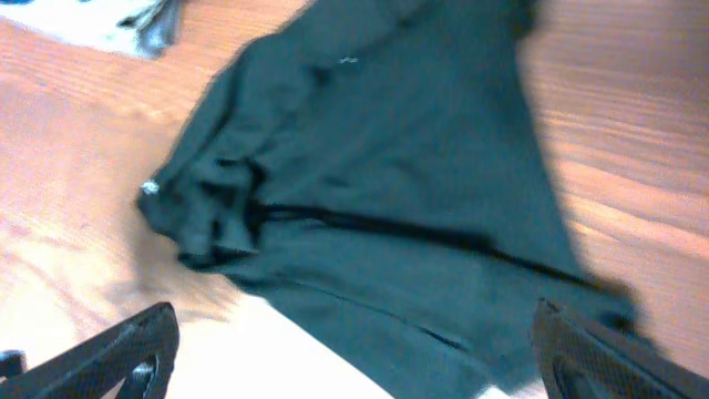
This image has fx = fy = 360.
**Question:** If I'm looking through this camera, how far away is the black fabric located at (356, 193)? Answer in inches. No need to be exact.
**Answer:** 13 in.

**Question:** hand lined up w/ the black fabric located at (356, 193) to within 1 in?
**Answer:** No.

